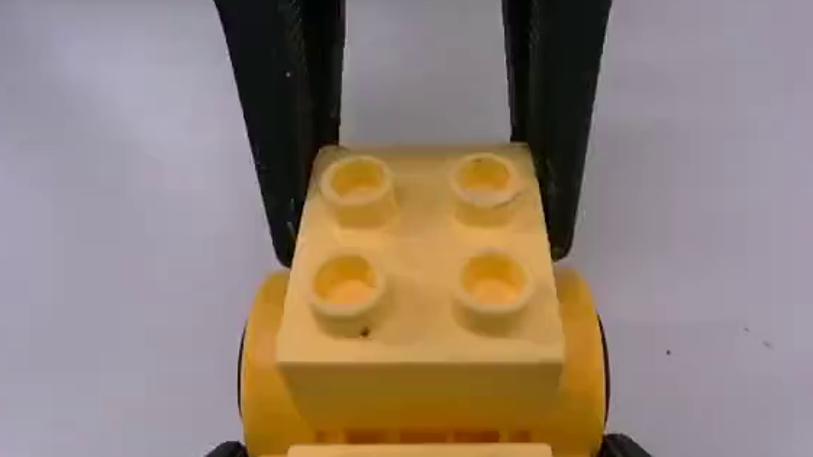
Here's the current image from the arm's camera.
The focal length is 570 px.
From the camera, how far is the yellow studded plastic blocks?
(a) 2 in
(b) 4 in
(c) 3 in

(c)

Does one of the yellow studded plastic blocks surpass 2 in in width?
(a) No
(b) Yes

(a)

